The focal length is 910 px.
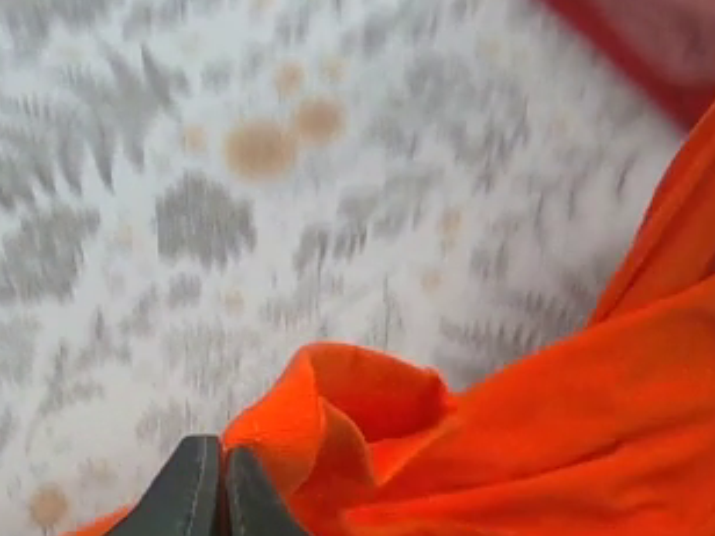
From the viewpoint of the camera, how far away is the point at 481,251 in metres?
0.519

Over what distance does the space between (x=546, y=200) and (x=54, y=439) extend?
0.994 feet

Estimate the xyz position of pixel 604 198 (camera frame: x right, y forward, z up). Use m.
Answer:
(0.138, 0.545, 0.038)

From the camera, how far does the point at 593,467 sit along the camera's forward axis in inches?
16.14

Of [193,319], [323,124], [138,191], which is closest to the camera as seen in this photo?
[193,319]

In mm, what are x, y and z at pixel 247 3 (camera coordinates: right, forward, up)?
(-72, 598, 169)

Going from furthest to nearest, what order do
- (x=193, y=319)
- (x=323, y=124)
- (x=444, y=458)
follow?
(x=323, y=124)
(x=193, y=319)
(x=444, y=458)

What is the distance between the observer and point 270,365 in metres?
0.470

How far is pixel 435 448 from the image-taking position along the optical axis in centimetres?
40.8

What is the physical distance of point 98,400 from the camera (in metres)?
0.450

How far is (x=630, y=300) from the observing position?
414 mm

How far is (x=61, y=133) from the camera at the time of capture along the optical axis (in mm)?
533

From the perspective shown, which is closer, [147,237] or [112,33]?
[147,237]

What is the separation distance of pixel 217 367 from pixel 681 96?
0.311 m

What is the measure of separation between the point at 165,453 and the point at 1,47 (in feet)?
0.959

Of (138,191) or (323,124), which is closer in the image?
(138,191)

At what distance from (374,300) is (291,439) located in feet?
1.147

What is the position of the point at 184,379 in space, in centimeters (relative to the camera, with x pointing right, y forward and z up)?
(-8.9, 46.1, -5.7)

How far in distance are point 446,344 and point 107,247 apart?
19.2 cm

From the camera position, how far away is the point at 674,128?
576 mm

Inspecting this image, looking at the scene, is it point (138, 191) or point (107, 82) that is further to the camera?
point (107, 82)

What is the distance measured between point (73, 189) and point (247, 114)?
0.114 m

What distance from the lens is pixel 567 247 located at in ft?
1.728
